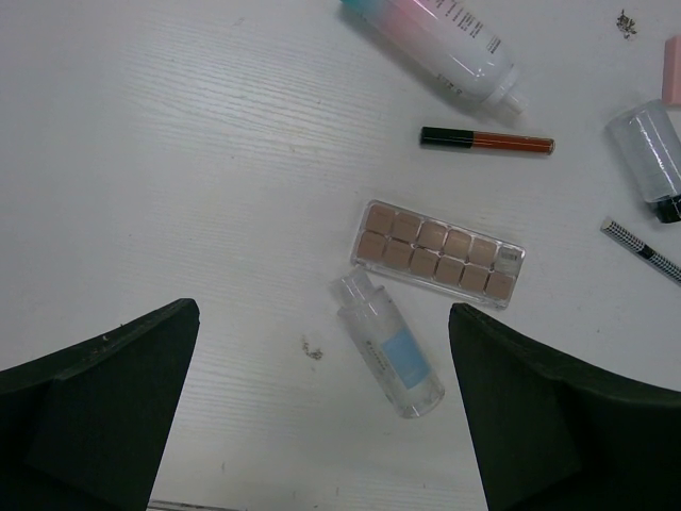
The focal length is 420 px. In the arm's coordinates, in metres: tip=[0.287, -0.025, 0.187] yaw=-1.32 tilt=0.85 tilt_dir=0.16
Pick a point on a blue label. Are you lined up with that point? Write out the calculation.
Blue label: at (400, 348)
Spot straight below the gripper: (307, 275)
Offset right in the image ≈ 0.064 m
Offset up in the image ≈ -0.048 m
Image right, in the arm's axes = (cos(yaw), sin(yaw)) = (cos(-1.32), sin(-1.32)) = (0.248, -0.969)
Image up, in the arm's axes = (-sin(yaw), cos(yaw)) = (0.969, 0.248)
Move = offset right * image right + offset up * image up = 0.064 * (0.248, -0.969) + (-0.048) * (0.969, 0.248) = (-0.031, -0.074) m
New position = tip + move = (0.287, -0.025) + (-0.031, -0.074) = (0.256, -0.099) m
Distance to move = sqrt((-0.031)^2 + (-0.074)^2) = 0.080 m
Lined up (within 0.02 m)? 0.080 >= 0.02, so no
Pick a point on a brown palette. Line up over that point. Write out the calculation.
Brown palette: at (408, 245)
Spot straight below the gripper: (307, 275)
Offset right in the image ≈ 0.075 m
Offset up in the image ≈ 0.023 m
Image right, in the arm's axes = (cos(yaw), sin(yaw)) = (cos(-1.32), sin(-1.32)) = (0.248, -0.969)
Image up, in the arm's axes = (-sin(yaw), cos(yaw)) = (0.969, 0.248)
Move = offset right * image right + offset up * image up = 0.075 * (0.248, -0.969) + 0.023 * (0.969, 0.248) = (0.041, -0.067) m
New position = tip + move = (0.287, -0.025) + (0.041, -0.067) = (0.328, -0.092) m
Distance to move = sqrt(0.041^2 + (-0.067)^2) = 0.079 m
Lined up to begin with (within 0.02 m)? 0.079 >= 0.02, so no
